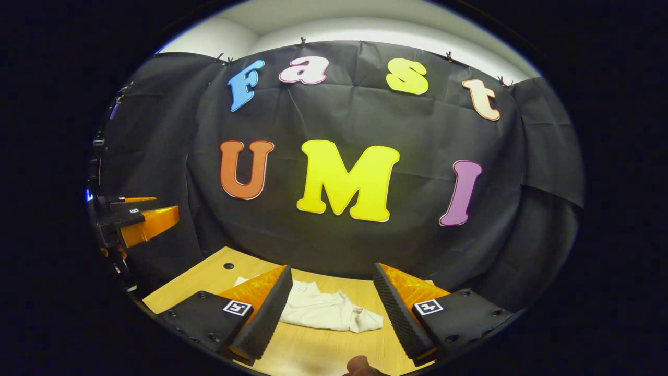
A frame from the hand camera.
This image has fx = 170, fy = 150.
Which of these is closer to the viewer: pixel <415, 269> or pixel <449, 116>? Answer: pixel <449, 116>
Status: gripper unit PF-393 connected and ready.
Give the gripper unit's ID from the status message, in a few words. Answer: PF-393
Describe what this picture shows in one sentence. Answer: A fisheye view shows two black and orange gripper fingers over a wooden table with a crumpled whitish cloth on it, in front of a black curtain with colourful letters.
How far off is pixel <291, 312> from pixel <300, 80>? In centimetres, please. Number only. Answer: 109.7
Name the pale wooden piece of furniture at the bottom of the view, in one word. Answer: Table
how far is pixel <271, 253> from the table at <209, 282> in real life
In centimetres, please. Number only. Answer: 38.2
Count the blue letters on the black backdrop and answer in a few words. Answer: One blue letter
